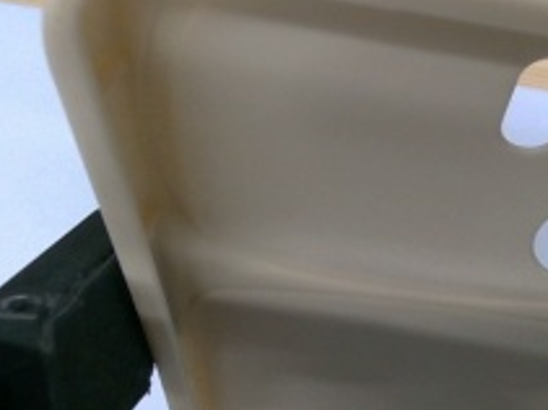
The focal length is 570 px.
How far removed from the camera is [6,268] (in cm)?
26.0

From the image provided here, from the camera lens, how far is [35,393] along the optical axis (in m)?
0.07

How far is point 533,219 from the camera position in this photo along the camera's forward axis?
6.5 centimetres

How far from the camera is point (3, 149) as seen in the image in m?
0.28

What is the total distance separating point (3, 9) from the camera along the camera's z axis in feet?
1.02

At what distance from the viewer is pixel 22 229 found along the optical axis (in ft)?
0.87

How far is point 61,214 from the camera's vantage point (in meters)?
0.26

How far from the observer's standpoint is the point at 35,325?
6.5cm
